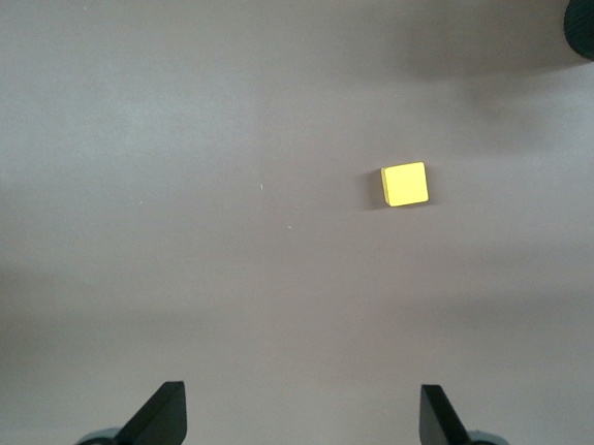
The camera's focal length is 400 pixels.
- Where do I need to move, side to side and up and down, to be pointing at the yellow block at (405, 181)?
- Roughly 10.5 centimeters right and 10.5 centimeters up.
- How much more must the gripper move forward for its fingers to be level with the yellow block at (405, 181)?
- 35.4 centimeters forward.
